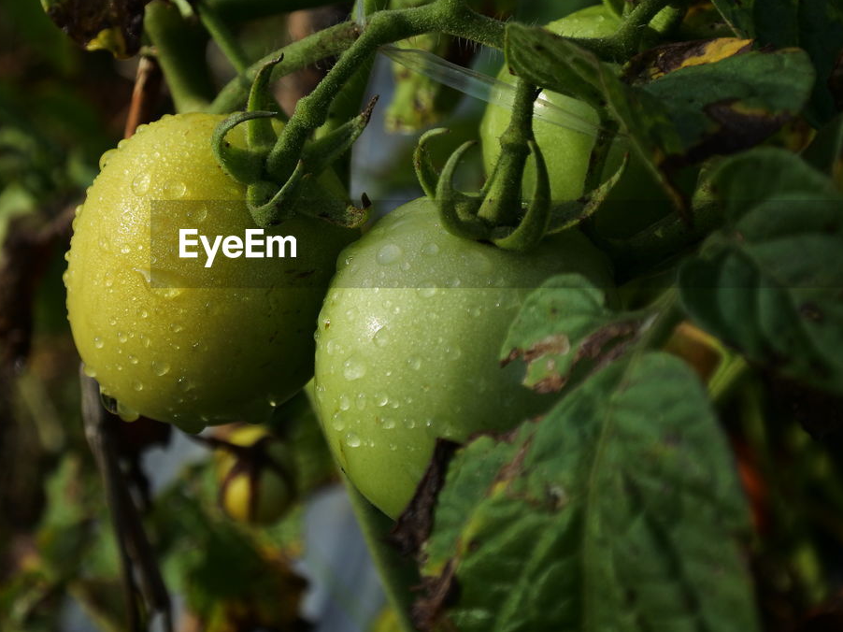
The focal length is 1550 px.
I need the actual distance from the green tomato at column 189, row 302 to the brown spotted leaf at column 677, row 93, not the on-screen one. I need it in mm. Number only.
115

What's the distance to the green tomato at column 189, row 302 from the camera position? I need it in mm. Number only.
340

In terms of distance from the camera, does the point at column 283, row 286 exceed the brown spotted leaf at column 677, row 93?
Yes.

